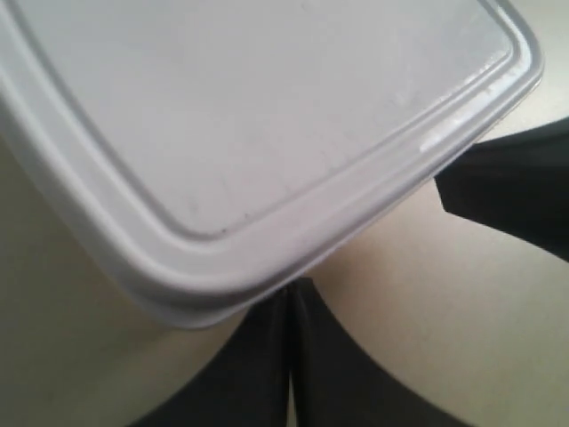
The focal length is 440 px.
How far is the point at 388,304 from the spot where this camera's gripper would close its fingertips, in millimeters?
76

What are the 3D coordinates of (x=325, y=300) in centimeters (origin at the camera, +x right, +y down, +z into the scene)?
(1.7, 4.2, 17.4)

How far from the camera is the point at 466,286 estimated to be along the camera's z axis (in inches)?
7.84

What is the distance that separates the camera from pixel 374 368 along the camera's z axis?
7.4cm

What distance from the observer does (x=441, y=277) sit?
19.6 cm

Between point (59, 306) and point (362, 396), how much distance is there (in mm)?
113

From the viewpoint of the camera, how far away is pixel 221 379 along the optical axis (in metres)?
0.071

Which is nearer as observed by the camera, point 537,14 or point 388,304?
point 388,304

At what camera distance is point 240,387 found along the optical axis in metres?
0.068

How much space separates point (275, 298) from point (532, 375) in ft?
0.503

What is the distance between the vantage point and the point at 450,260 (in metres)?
0.202

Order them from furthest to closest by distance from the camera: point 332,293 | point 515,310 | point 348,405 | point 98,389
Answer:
point 515,310 → point 332,293 → point 98,389 → point 348,405

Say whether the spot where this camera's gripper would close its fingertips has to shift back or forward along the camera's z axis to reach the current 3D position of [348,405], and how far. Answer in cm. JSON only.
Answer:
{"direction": "back", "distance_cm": 5.7}

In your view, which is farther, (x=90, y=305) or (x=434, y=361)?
(x=434, y=361)

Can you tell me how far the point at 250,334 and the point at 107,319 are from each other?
0.079 meters

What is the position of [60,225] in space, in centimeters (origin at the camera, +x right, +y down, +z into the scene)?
(-7.6, 1.1, 15.1)

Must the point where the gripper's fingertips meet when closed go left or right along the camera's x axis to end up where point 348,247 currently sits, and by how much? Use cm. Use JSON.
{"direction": "right", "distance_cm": 2.6}

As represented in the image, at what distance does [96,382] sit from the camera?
0.137 m

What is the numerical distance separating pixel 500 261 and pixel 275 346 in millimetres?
166

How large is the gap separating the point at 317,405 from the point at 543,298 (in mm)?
192

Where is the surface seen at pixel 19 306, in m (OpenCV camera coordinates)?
(-0.082, 0.035, 0.138)

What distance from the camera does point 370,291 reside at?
0.182 meters

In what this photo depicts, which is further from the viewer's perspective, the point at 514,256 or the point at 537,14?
the point at 537,14

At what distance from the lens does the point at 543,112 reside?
0.881 feet

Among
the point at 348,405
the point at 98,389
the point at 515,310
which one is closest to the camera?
the point at 348,405

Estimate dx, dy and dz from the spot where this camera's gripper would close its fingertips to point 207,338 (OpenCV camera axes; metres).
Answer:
(-0.028, 0.019, 0.033)
